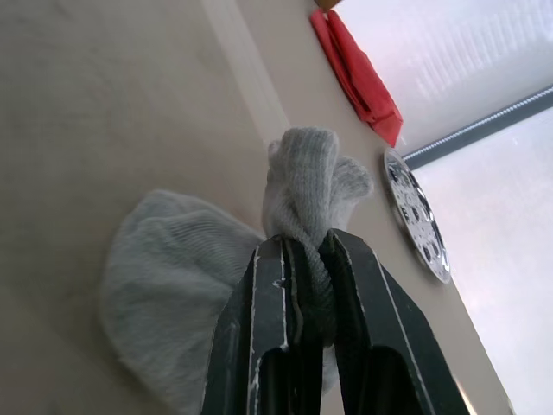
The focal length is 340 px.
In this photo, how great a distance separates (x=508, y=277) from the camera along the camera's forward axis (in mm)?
749

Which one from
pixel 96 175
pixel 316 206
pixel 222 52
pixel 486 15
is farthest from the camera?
pixel 486 15

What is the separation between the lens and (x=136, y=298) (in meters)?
0.093

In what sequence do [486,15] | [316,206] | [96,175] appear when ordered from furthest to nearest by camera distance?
[486,15], [96,175], [316,206]

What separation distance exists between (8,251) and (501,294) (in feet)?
2.958

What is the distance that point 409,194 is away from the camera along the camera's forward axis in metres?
0.495

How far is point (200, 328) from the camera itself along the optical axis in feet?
0.316

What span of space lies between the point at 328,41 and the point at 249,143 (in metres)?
0.362

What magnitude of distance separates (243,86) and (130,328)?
18.4cm

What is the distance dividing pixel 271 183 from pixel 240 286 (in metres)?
0.041

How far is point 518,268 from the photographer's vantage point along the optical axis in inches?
29.23

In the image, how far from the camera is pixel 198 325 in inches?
3.80

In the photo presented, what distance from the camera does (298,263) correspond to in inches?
2.99

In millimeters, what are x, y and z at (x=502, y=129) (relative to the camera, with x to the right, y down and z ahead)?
(519, -177, 765)

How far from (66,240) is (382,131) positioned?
52.0 cm

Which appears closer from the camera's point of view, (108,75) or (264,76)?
(108,75)

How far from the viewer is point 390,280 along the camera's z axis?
0.229 feet

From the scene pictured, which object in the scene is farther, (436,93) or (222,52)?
(436,93)

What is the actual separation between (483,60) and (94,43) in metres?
0.866

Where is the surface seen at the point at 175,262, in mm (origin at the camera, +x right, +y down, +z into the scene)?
(-31, 17, 103)

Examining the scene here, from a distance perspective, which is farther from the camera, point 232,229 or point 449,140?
point 449,140

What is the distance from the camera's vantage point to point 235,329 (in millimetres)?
60

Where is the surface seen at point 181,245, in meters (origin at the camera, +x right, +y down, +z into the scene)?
(-0.030, 0.013, 0.108)
